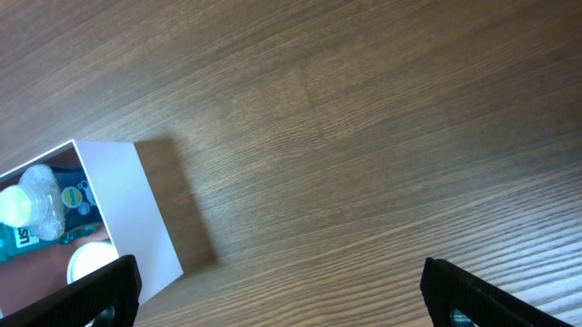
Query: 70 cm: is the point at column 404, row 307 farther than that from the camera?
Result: no
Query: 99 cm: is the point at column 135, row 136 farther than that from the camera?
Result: no
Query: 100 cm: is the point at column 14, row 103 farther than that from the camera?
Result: no
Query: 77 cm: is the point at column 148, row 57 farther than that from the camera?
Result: no
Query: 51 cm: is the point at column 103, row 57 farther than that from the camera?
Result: no
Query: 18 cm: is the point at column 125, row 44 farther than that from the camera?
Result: yes
